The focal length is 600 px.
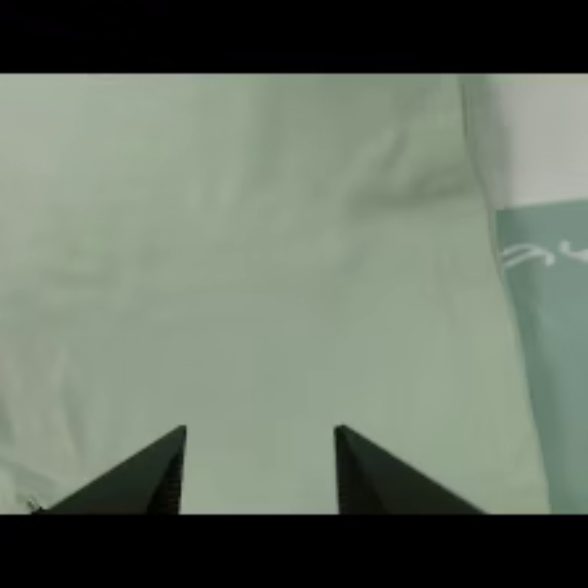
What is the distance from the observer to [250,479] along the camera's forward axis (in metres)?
0.346

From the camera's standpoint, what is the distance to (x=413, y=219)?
0.816 ft

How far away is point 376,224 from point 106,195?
0.612ft

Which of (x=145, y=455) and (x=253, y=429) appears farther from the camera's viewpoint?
(x=253, y=429)

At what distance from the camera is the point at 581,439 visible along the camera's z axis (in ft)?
0.740

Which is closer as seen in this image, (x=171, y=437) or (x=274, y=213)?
(x=171, y=437)

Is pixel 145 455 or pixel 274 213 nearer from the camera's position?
pixel 145 455

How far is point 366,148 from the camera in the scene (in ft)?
0.837

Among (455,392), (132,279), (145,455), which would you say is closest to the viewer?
(145,455)

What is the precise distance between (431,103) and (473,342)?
0.314ft

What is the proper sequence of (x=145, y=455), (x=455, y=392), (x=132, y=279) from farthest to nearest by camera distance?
(x=132, y=279)
(x=455, y=392)
(x=145, y=455)

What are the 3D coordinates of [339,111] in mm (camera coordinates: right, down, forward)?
(36, -93, 259)

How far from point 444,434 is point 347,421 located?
0.162ft

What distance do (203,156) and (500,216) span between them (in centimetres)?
15.6

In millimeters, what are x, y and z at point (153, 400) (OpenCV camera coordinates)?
(-66, 48, 390)

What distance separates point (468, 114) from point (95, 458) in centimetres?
34.9

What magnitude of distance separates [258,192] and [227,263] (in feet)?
0.144

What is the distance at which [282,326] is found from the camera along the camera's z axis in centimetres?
30.8

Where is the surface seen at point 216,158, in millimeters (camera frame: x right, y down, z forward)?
(-20, -86, 309)

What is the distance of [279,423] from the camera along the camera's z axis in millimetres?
324

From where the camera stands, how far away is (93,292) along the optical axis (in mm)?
406

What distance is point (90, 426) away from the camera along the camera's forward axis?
445 millimetres

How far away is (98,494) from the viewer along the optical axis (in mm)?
138
